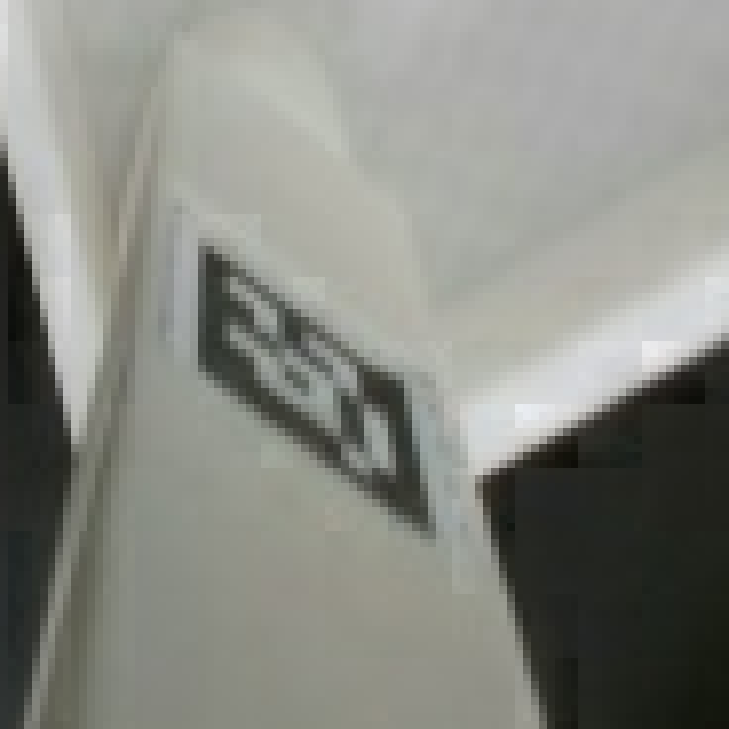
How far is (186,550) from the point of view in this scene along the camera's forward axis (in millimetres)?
75

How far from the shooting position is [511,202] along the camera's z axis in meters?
0.190

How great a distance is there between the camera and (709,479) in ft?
0.674

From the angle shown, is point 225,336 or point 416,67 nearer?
point 225,336

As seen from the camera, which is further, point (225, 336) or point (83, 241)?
point (83, 241)

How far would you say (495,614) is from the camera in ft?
0.312

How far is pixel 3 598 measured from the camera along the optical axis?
199mm

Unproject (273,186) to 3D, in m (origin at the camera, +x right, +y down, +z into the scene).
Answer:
(-0.010, -0.011, 0.136)

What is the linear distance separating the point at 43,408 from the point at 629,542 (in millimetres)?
95

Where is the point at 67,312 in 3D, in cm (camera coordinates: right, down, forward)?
(-4.0, -0.4, 16.5)

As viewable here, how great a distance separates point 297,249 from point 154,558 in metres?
0.056

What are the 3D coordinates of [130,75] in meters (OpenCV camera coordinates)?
(-0.035, -0.024, 0.183)

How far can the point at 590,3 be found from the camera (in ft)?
0.611

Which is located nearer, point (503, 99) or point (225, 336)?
point (225, 336)

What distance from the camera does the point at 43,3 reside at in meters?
0.172

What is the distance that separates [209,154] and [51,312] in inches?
1.70

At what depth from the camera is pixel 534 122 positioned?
0.188 meters

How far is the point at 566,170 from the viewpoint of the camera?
0.190m

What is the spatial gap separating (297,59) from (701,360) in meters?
0.071
